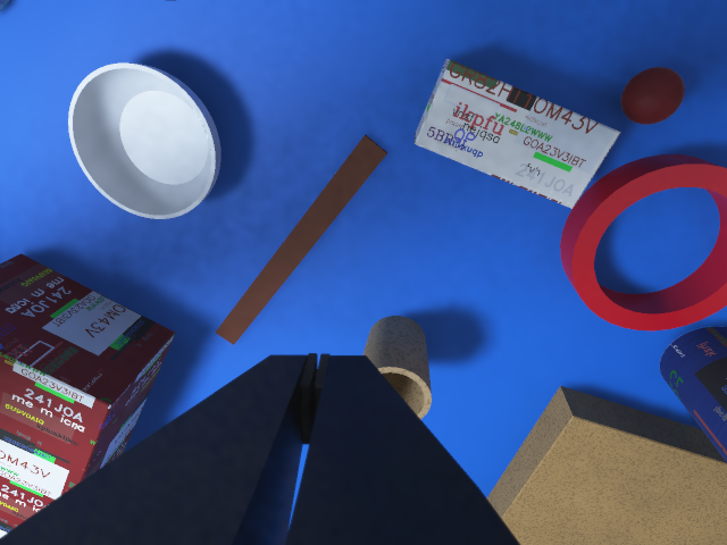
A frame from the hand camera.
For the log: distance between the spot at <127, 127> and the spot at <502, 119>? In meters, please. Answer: 0.219
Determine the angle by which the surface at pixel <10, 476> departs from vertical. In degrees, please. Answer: 90
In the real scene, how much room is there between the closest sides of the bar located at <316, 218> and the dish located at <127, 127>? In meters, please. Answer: 0.054
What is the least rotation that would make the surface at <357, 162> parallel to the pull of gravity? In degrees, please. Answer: 90
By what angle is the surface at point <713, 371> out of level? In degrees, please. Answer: 90
